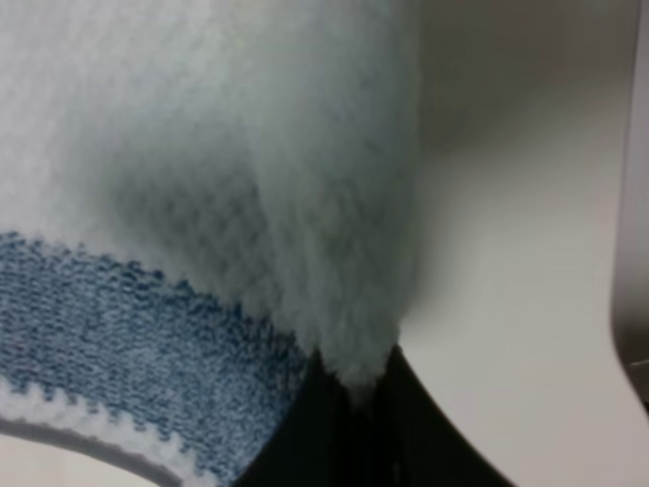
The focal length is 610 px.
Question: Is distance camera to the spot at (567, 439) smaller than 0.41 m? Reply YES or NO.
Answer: YES.

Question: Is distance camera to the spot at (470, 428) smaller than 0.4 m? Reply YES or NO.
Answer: YES.

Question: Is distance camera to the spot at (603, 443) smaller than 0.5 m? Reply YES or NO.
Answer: YES.

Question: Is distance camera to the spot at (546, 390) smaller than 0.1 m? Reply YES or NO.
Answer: NO.

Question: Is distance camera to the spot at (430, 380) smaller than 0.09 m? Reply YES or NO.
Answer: NO.

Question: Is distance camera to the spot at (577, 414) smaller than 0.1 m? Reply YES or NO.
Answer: NO.

